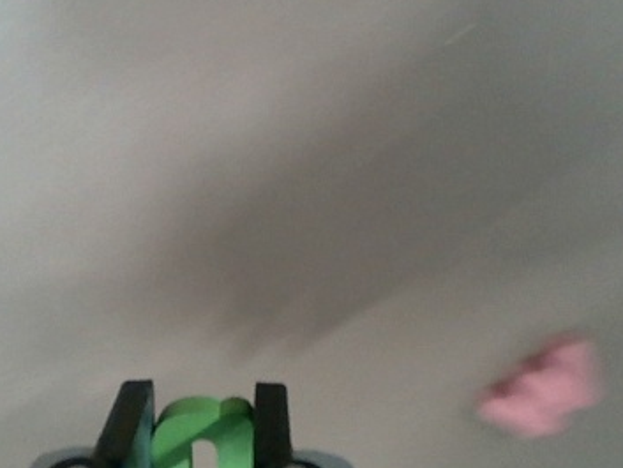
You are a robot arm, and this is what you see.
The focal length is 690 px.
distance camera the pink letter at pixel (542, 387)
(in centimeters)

About 23.3 cm.

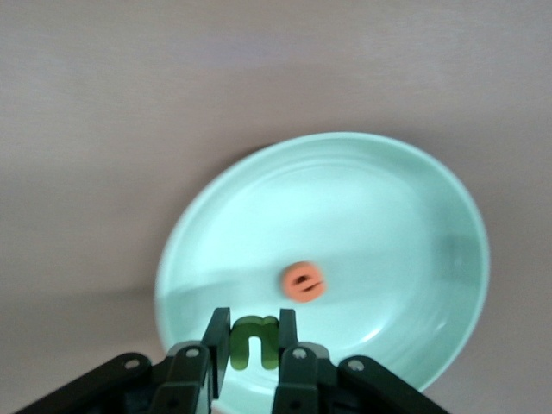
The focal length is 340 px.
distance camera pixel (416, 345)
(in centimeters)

About 23.3 cm.

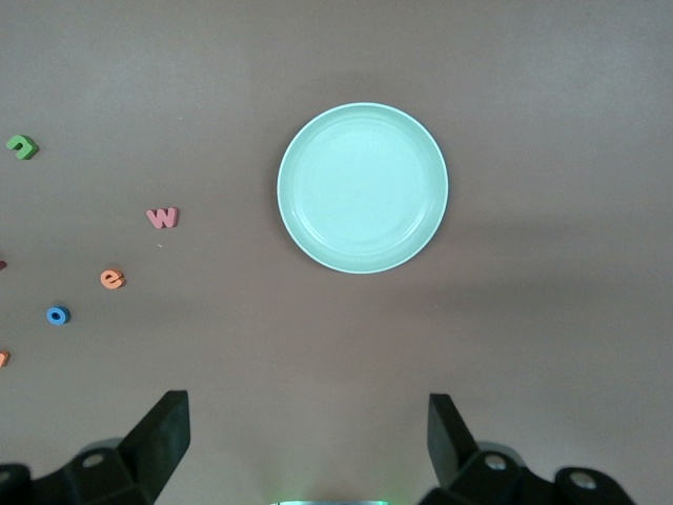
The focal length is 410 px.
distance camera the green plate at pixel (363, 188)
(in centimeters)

About 49.2 cm.

